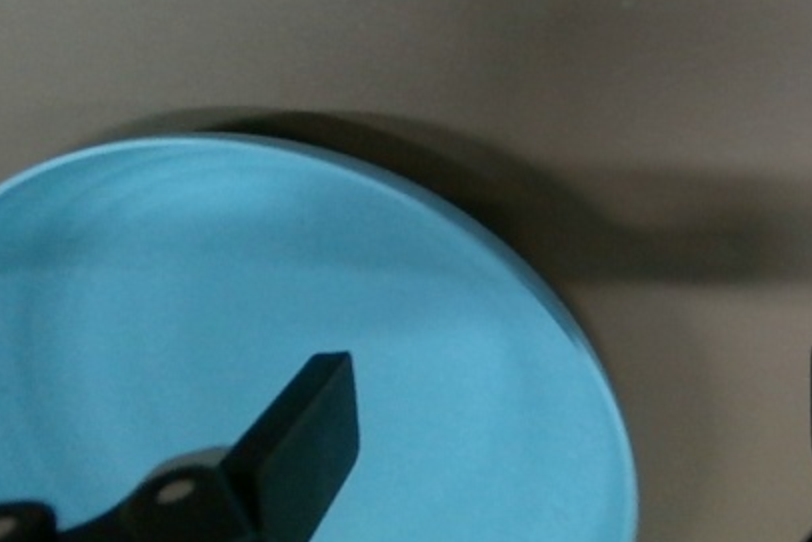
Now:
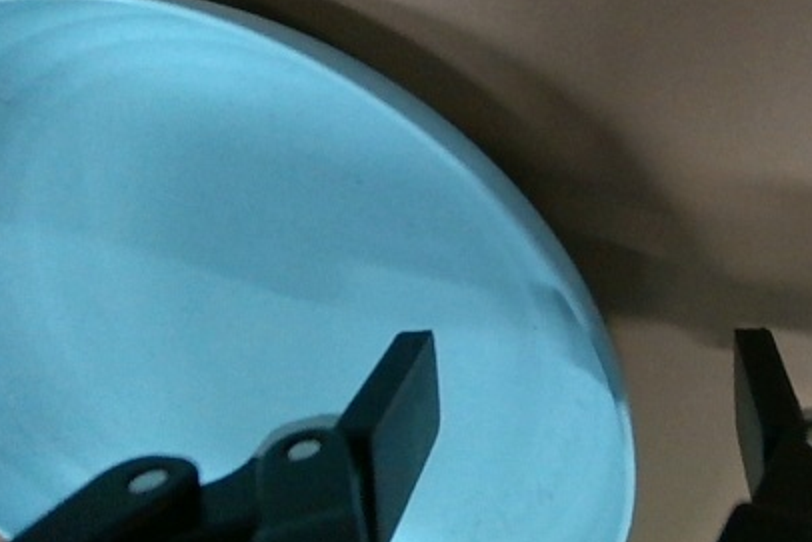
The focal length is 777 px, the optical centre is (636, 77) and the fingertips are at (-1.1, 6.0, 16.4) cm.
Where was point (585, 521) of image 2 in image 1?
[600, 532]
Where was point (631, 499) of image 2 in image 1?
[633, 491]
